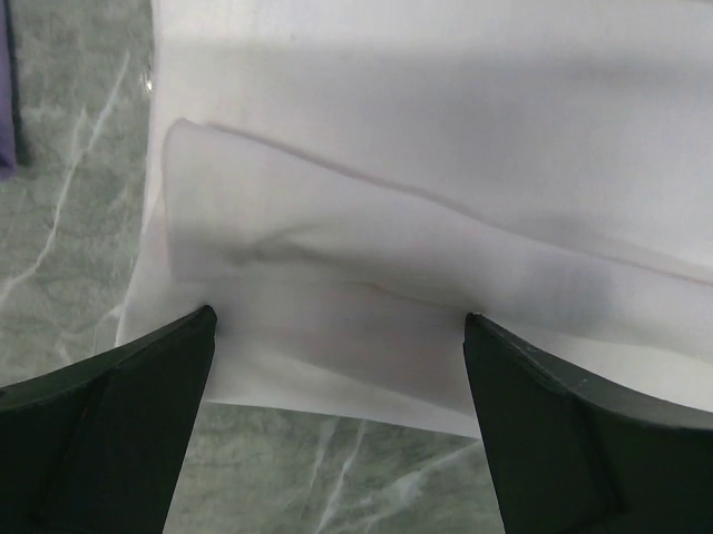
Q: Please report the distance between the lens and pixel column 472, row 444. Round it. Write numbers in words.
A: Seven inches
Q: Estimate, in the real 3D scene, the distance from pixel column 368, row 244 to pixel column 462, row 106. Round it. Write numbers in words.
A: Two inches
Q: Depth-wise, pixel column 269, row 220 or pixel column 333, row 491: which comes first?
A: Pixel column 269, row 220
